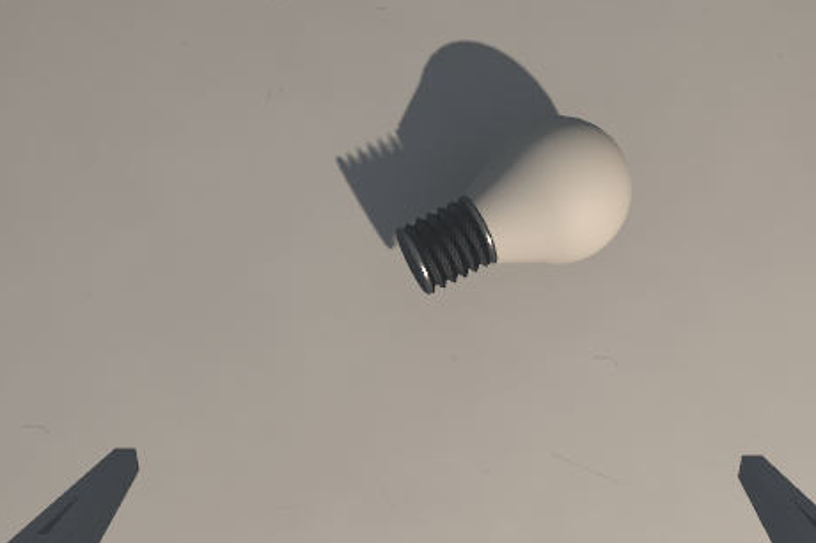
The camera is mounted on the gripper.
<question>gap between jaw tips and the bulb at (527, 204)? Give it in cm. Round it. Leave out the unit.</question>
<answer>13</answer>
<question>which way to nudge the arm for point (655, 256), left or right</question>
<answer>right</answer>
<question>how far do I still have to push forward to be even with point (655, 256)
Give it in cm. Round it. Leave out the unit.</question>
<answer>16</answer>
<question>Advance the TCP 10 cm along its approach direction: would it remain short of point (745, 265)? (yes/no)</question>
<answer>Yes</answer>
